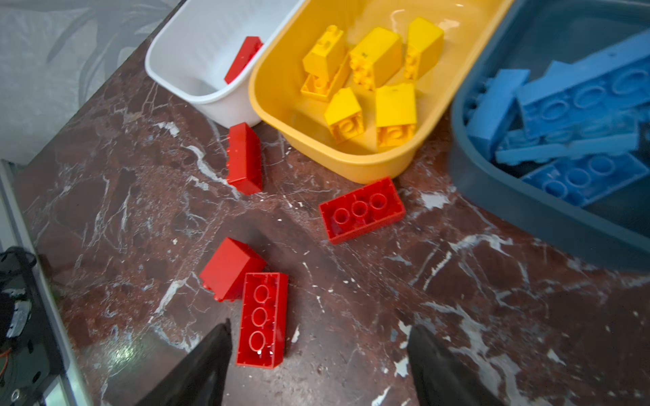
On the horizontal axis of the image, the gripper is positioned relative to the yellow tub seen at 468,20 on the left.
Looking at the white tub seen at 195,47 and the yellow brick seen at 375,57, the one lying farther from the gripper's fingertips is the white tub.
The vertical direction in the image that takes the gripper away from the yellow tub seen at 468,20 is down.
